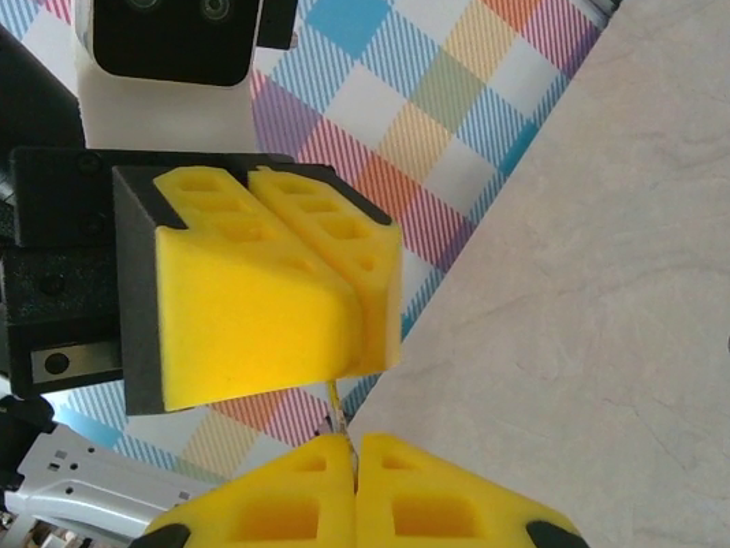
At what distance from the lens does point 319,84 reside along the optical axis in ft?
2.377

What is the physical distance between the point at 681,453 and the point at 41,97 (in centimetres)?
40.1

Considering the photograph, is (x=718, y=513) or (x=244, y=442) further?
(x=244, y=442)

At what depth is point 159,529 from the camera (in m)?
0.064

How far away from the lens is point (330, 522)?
0.065 m

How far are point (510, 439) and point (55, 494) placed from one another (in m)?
0.375

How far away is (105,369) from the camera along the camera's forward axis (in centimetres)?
15.1

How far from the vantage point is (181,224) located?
0.320ft

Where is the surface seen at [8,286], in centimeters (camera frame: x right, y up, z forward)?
(-8.8, -0.3, 12.8)

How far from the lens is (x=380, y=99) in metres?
0.751

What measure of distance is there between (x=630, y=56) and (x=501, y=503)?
71.1cm

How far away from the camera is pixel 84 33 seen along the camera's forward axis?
131 millimetres

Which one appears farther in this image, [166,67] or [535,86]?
[535,86]

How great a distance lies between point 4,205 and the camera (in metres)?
0.192

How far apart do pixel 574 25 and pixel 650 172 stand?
1.348 ft

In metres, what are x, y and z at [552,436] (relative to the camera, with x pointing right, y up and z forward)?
(0.153, -0.132, 0.444)

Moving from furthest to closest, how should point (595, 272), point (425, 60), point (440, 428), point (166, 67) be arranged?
1. point (425, 60)
2. point (440, 428)
3. point (595, 272)
4. point (166, 67)
